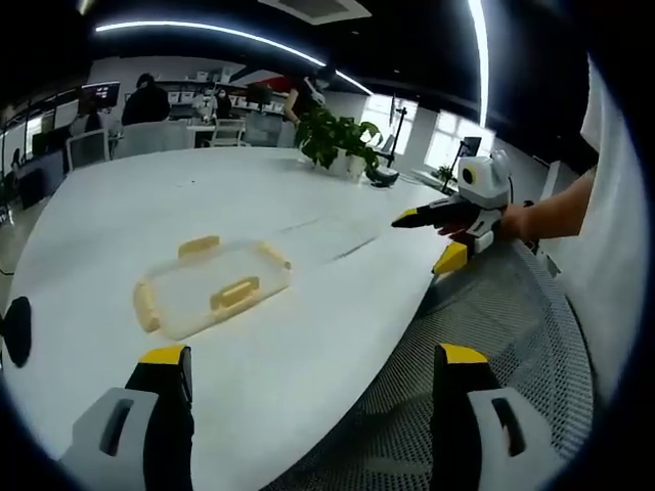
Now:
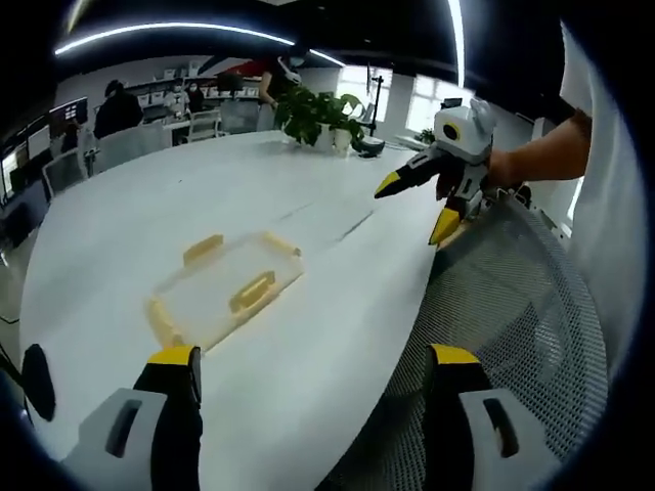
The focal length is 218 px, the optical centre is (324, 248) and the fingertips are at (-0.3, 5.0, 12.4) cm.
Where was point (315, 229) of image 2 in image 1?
[313, 246]
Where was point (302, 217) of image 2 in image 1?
[302, 233]
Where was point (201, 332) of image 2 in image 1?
[179, 322]
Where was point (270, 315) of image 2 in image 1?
[251, 318]
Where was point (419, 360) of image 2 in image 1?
[394, 383]
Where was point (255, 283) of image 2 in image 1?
[237, 286]
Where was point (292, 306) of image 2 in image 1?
[274, 313]
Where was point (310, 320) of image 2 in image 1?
[287, 330]
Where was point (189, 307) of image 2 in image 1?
[174, 296]
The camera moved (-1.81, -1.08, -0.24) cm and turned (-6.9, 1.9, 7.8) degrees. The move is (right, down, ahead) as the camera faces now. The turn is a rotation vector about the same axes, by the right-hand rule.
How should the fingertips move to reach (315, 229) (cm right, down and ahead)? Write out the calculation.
Match in image 1: (313, 246)
Lens distortion: too large to triangulate
Depth ≈ 33.5 cm
Right of the camera = (x - centre x) * depth / focal length = (315 - 324) * 33.5 / 218 = -1.4 cm
Down from the camera = (y - centre y) * depth / focal length = (229 - 248) * 33.5 / 218 = -2.9 cm
From the fingertips = (right, down, depth) - fingertips = (-1.4, -2.9, 33.5) - (-0.3, 5.0, 12.4) = (-1.1, -7.9, 21.1) cm
Would closing now pinch that exact spot? no
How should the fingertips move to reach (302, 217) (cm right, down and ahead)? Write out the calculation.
Match in image 1: (302, 233)
Lens distortion: small
With the camera's turn undone = (302, 233) rotated by (6.9, -1.9, -7.8) degrees = (291, 210)
Shift in x = 291 - 302 = -11 px
Pixels from centre = 291 - 324 = -33 px
Depth = (focal length * move right - pixels from centre * move ahead) / shift = (218 * (-1.81) - (-33) * (-0.24)) / (-11) = (-394.58 - 7.92) / (-11) = -402.5 / (-11) = 36.6 cm
Right of the camera = (x - centre x) * depth / focal length = (302 - 324) * 36.6 / 218 = -3.7 cm
Down from the camera = (y - centre y) * depth / focal length = (217 - 248) * 36.6 / 218 = -5.2 cm
From the fingertips = (right, down, depth) - fingertips = (-3.7, -5.2, 36.6) - (-0.3, 5.0, 12.4) = (-3.4, -10.2, 24.2) cm
Would closing now pinch that exact spot? no
